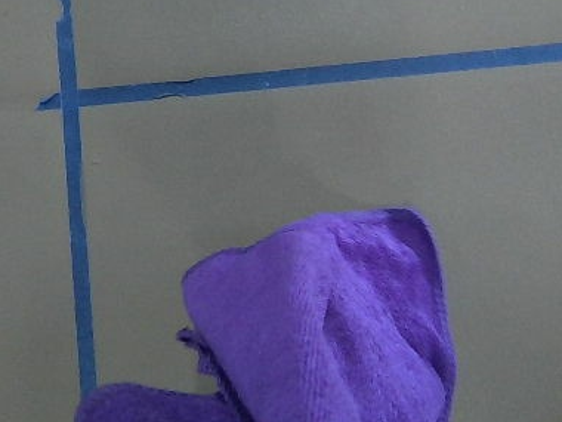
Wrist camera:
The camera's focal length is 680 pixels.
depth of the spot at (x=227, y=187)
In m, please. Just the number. 0.383
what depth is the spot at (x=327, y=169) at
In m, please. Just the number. 0.381
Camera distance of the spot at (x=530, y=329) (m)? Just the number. 0.381
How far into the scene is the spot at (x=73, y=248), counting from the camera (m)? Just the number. 0.385
